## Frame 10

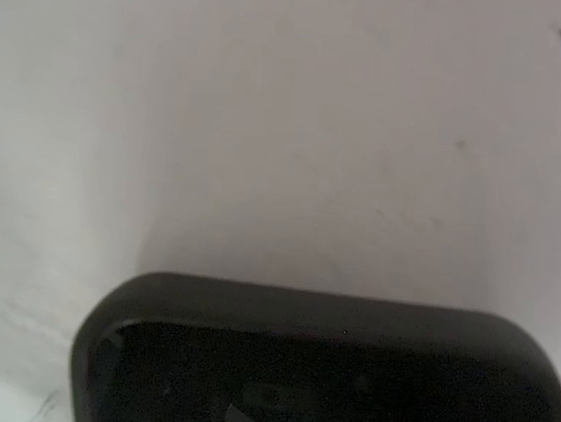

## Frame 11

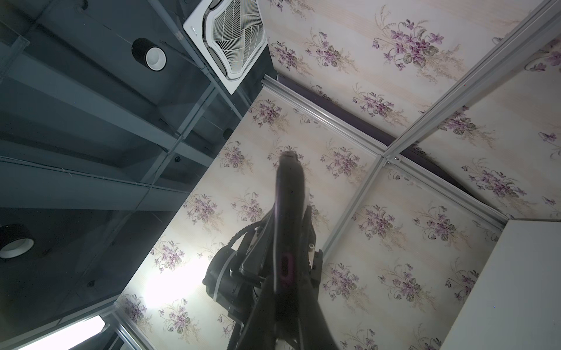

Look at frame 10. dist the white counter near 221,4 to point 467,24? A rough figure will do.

4 cm

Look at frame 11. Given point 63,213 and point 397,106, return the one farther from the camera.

point 63,213

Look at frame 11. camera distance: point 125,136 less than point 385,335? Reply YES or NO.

NO

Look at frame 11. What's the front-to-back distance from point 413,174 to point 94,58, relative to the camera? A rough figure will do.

114 cm

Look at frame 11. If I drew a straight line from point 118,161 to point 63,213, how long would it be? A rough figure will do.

76 cm

